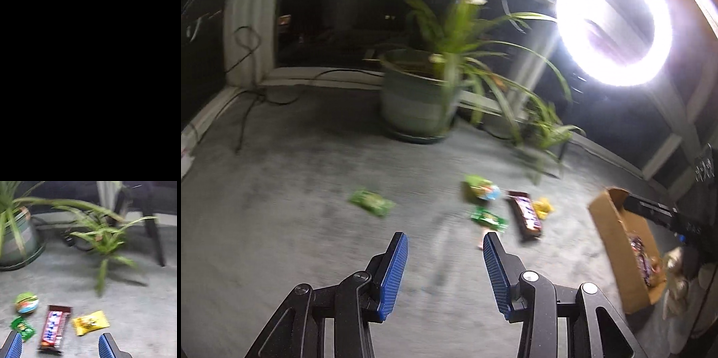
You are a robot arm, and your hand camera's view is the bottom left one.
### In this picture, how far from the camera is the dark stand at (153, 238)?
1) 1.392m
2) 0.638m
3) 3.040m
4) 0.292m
4) 0.292m

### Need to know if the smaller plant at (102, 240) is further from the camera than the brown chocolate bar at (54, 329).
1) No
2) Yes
2) Yes

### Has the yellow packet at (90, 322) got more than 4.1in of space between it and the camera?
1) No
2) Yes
2) Yes

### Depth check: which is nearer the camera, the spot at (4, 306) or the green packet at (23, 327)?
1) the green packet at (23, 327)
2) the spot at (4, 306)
1) the green packet at (23, 327)

